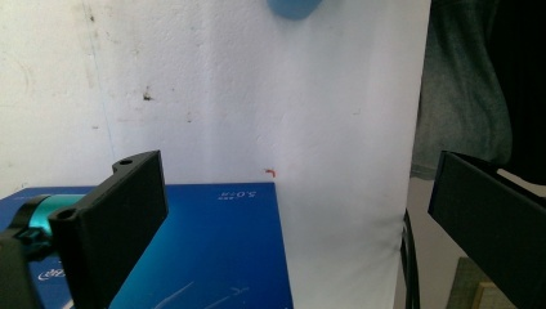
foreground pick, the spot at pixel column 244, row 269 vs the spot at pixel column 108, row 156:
spot at pixel column 244, row 269
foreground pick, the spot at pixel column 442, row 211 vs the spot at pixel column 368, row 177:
spot at pixel column 442, row 211
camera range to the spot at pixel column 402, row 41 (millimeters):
253
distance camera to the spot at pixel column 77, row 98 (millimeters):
252
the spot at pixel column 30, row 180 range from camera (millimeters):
271
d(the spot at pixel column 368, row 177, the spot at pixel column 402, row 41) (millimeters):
132
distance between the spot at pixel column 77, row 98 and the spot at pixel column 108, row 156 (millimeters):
58
